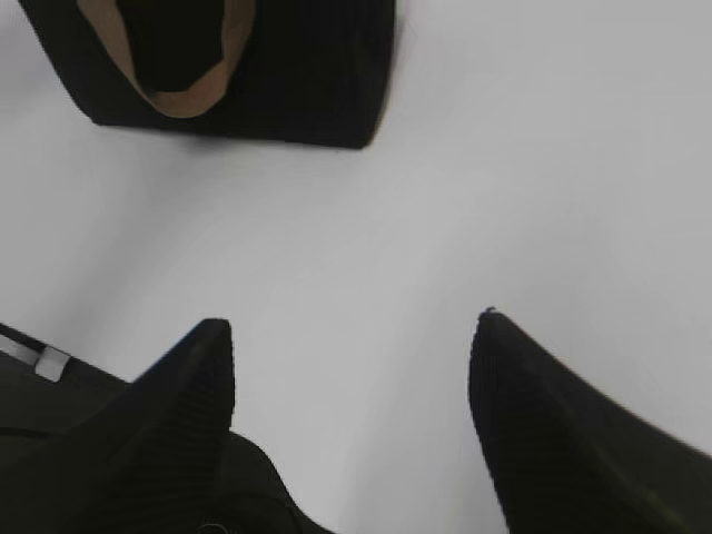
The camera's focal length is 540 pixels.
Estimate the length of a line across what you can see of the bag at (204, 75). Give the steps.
True size ≈ 26.4 cm
Edge pixels: (58, 75), (391, 75)
Size in pixels = 391 - 58 = 333 px
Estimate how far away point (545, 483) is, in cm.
8.3
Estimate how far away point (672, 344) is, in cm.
34.8
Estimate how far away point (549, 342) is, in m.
0.35
